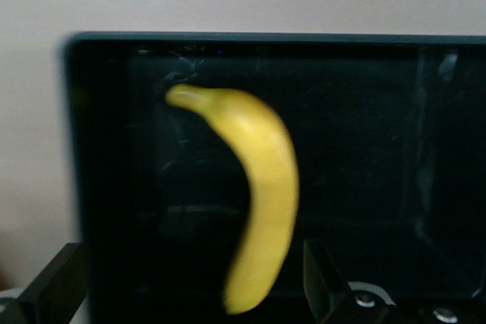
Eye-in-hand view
From the banana at column 246, row 123, is the gripper toward the right or left edge of the image? Answer: left
To place the banana at column 246, row 123 at the box at column 405, row 126, which direction across the image would it travel, left or right? Answer: right
Quick check: if the gripper pushes 7 inches straight ahead, do the fingertips go beyond the box at column 405, row 126? Return a boolean. Answer: True
